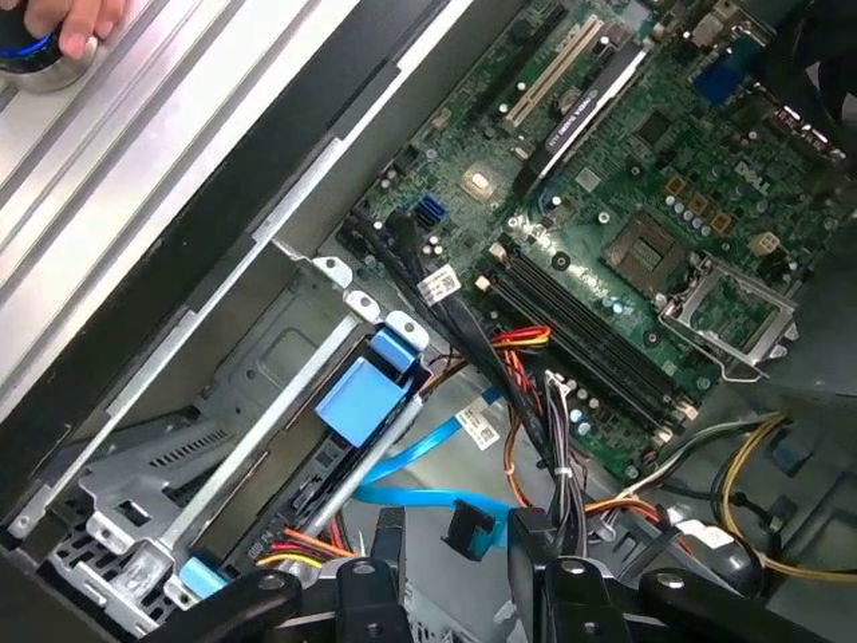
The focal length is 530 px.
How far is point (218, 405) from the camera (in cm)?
34.0
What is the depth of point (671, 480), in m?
0.339
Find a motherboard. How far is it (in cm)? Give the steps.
Position in the image: (617, 193)
Endpoints: (495, 45), (779, 356)
Size in pixels = sqrt((779 - 495)**2 + (356 - 45)**2) = 421 px
Actual size ~ 25.6 cm
Depth = focal length * actual size / size in pixels = 530 * 25.6 / 421 = 32.2 cm
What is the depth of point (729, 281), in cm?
33.4
